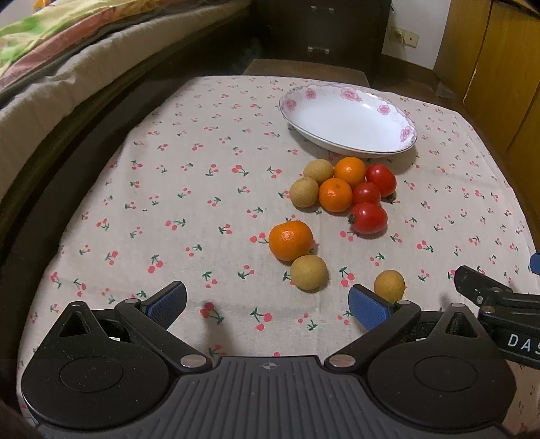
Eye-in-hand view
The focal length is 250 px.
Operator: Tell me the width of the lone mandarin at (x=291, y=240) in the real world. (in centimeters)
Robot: 4 cm
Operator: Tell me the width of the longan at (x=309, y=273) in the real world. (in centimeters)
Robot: 3 cm
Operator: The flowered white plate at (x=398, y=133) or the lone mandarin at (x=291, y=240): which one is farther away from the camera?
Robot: My answer is the flowered white plate.
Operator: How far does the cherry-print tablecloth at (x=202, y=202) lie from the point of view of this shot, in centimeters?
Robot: The camera is 24 cm from the cherry-print tablecloth at (x=202, y=202).
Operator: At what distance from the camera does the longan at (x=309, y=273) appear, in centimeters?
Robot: The camera is 18 cm from the longan at (x=309, y=273).
